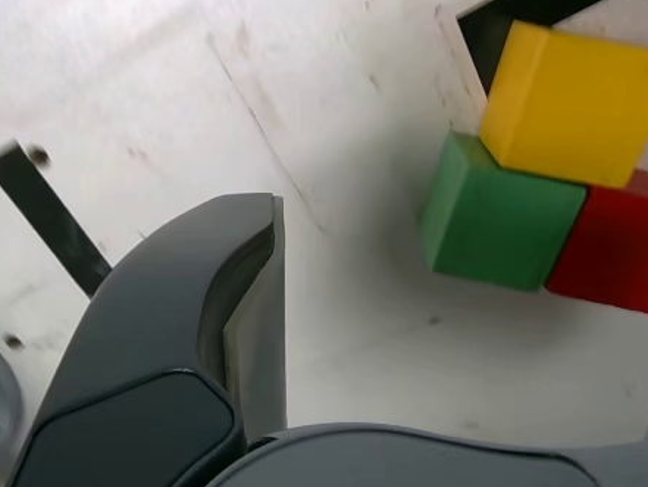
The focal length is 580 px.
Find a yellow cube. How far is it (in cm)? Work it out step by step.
Location: (576, 103)
Edges: (563, 180), (594, 36)
Size in the image = sqrt((594 - 563)**2 + (180 - 36)**2) = 147 px
Real size ~ 4.3 cm
Distance from the camera = focal length * real size / size in the image = 580 * 4.3 / 147 = 17.0 cm
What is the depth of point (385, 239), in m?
0.240
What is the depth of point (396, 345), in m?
0.265
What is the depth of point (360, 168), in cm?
22.6
